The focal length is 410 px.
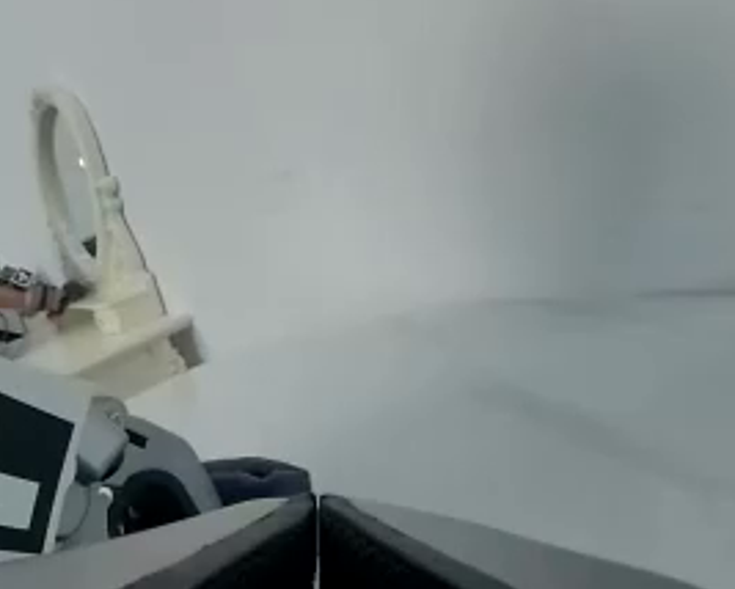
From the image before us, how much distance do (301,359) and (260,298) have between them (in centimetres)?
31.9

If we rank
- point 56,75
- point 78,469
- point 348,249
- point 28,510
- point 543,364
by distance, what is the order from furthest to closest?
point 56,75 → point 348,249 → point 543,364 → point 78,469 → point 28,510

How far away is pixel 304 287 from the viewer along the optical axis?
0.772 meters

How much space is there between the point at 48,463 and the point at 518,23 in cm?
58.5

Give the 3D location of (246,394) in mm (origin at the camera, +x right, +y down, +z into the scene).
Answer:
(-150, 127, 497)

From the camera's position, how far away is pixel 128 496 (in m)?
0.182

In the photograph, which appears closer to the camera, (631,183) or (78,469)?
(78,469)

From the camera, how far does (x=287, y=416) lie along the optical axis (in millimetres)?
427

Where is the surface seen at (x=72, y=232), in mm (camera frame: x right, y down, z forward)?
(-1092, -237, 1321)

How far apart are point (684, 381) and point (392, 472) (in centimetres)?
26.0

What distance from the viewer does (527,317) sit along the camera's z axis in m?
0.518

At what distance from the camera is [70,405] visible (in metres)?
0.136

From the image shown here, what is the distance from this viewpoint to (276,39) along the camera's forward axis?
61.1cm

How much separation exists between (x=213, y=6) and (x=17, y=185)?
5.046 ft

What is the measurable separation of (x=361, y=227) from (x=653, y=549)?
0.560 m

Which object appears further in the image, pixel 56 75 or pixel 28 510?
pixel 56 75

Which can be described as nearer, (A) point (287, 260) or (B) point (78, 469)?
(B) point (78, 469)

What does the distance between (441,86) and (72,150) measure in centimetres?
122.8

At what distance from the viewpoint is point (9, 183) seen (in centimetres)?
154.8

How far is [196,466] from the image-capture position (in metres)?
0.212

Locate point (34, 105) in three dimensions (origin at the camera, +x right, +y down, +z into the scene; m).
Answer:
(-1.083, -0.635, 1.054)

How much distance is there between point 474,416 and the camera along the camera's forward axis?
1.156 ft

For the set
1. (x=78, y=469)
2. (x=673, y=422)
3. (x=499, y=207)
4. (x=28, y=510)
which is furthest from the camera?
(x=499, y=207)
